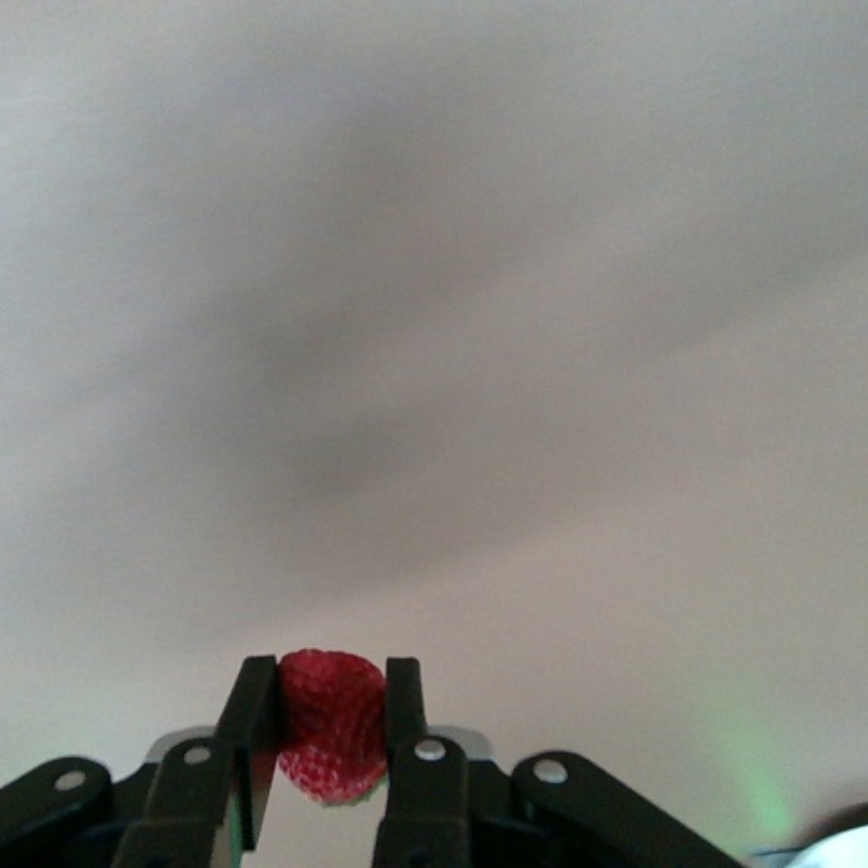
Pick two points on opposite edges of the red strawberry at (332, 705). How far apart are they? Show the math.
Real size ~ 3.1 cm
Edges: (332, 651), (332, 803)
Size in the image = 803 - 651 = 152 px
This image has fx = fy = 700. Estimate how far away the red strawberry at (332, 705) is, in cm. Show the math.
Depth = focal length * real size / size in the image = 700 * 3.1 / 152 = 14.3 cm
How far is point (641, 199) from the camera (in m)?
0.234
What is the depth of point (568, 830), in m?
0.097
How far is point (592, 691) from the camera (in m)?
0.396
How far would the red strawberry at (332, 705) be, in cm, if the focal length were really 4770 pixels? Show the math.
Depth = focal length * real size / size in the image = 4770 * 3.1 / 152 = 97.3 cm
